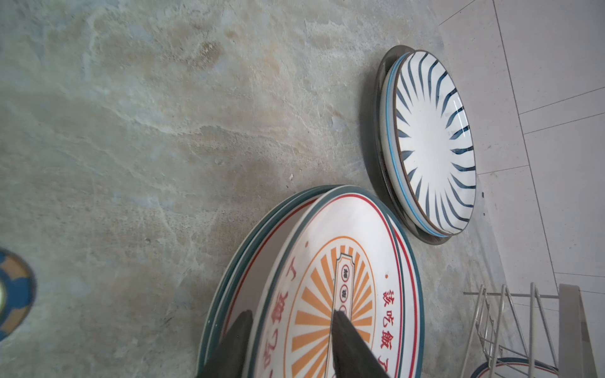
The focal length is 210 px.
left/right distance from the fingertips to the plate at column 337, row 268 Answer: 3.1 centimetres to the right
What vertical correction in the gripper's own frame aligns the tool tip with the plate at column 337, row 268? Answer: 2.3 centimetres down
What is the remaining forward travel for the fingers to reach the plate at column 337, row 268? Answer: 5.3 centimetres
